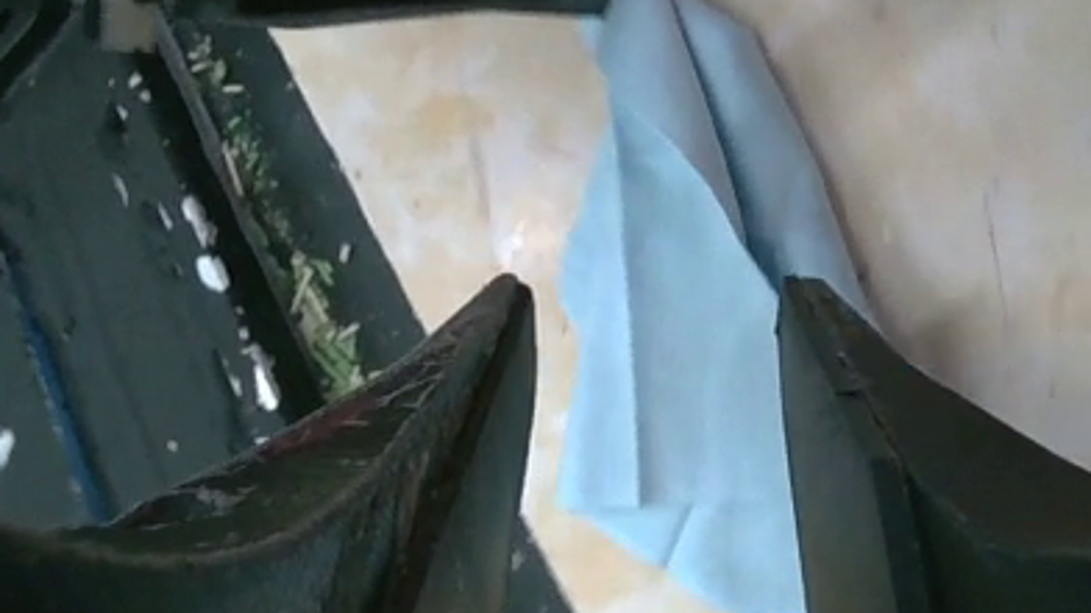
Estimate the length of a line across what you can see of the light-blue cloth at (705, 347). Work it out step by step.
Actual size: about 10.5 cm
Opposite edges: (677, 577), (744, 29)
Size in the image = sqrt((744 - 677)^2 + (577 - 29)^2) = 552 px
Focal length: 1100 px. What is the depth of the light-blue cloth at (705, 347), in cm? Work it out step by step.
Depth = focal length * actual size / size in the image = 1100 * 10.5 / 552 = 20.9 cm
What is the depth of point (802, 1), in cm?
21.5
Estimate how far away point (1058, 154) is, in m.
0.189
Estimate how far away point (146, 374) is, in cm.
27.2
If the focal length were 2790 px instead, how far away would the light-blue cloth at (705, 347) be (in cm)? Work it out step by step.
Depth = focal length * actual size / size in the image = 2790 * 10.5 / 552 = 53.1 cm
